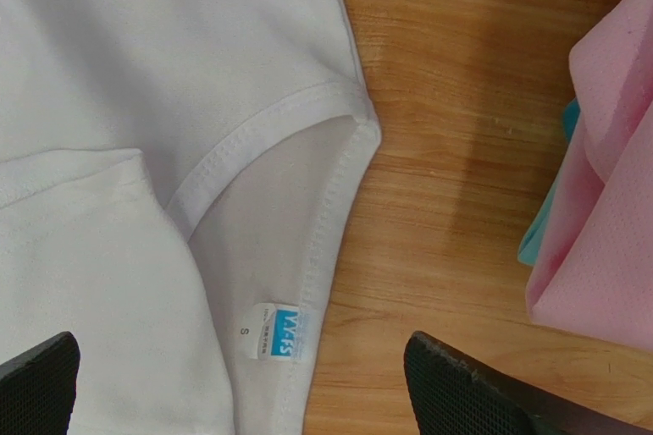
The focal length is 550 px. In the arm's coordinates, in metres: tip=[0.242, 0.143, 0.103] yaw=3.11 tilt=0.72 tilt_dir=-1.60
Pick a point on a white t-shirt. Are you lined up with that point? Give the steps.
White t-shirt: at (36, 156)
Spot straight below the gripper: (246, 281)
Gap right in the picture ≈ -0.089 m
Gap up in the picture ≈ 0.055 m
Picture right, in the arm's axes = (cos(yaw), sin(yaw)) = (cos(3.11), sin(3.11)) = (-1.000, 0.032)
Picture up, in the arm's axes = (-sin(yaw), cos(yaw)) = (-0.032, -1.000)
Move = gap right × picture right + gap up × picture up = -0.089 × (-1.000, 0.032) + 0.055 × (-0.032, -1.000) = (0.087, -0.058) m
Target = tip + move = (0.242, 0.143) + (0.087, -0.058) = (0.329, 0.085) m
Length of the move = √(0.087² + (-0.058)²) = 0.105 m
Lined up (within 0.02 m)? 0.105 ≥ 0.02, so no
